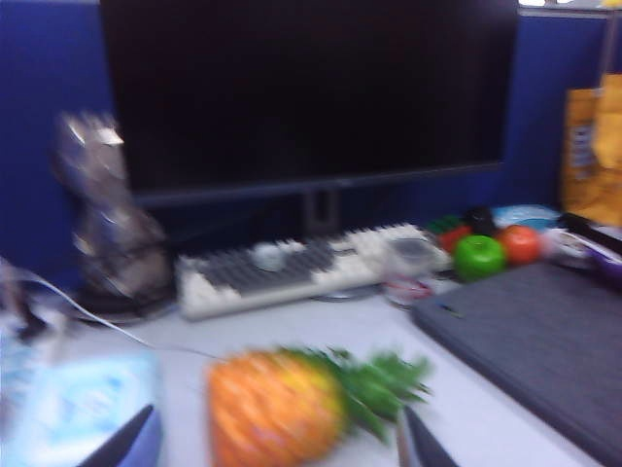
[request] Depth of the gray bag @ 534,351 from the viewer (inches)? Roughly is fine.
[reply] About 20in from the camera.
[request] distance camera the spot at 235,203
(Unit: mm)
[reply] 792mm.
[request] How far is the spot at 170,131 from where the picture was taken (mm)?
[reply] 584mm or so.
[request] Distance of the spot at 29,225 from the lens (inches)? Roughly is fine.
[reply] About 28in.
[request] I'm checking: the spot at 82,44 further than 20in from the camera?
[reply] yes
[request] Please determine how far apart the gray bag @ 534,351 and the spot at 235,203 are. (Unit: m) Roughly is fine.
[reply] ~0.52m
